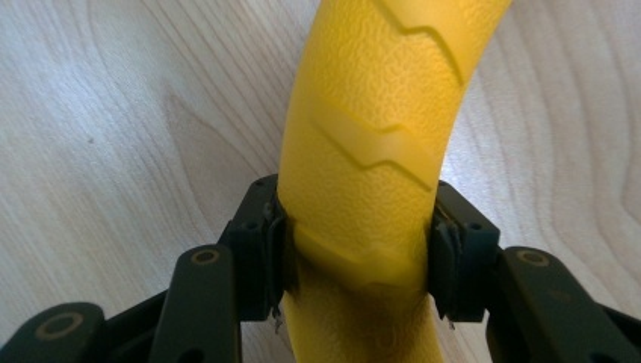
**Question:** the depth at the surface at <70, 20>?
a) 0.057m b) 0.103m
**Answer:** b

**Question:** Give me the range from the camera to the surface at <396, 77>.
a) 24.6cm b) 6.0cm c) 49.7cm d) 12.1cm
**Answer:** b

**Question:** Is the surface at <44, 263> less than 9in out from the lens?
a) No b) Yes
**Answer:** b

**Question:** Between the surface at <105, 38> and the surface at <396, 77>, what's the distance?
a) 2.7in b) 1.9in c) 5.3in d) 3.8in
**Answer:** d

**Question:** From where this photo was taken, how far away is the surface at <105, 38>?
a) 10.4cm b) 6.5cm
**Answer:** a

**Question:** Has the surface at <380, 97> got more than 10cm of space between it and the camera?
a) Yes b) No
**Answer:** b

